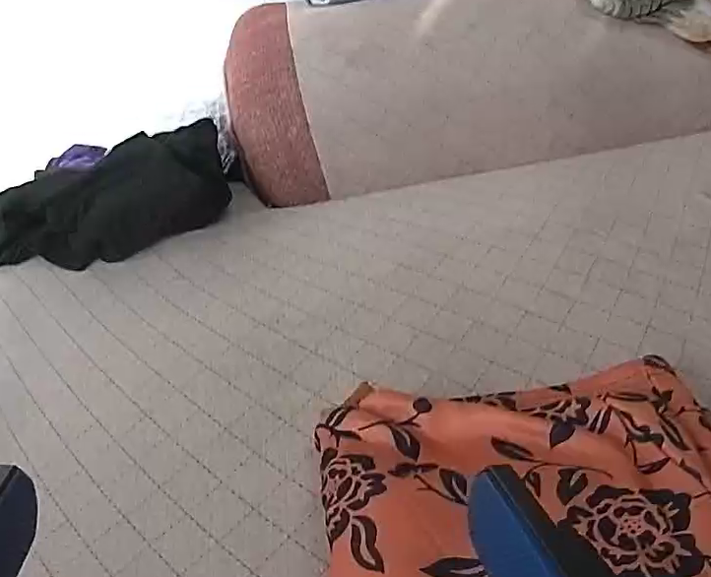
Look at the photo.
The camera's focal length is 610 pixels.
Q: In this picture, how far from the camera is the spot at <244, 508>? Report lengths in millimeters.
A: 376 millimeters from the camera.
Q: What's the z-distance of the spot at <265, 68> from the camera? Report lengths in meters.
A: I'd say 0.741 meters.
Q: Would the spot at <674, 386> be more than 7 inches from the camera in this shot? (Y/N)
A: Y
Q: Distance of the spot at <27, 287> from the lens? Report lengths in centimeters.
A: I'd estimate 67.1 centimeters.
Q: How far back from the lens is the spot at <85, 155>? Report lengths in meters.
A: Depth: 0.950 meters.
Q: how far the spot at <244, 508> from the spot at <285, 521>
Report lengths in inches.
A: About 1.2 inches.
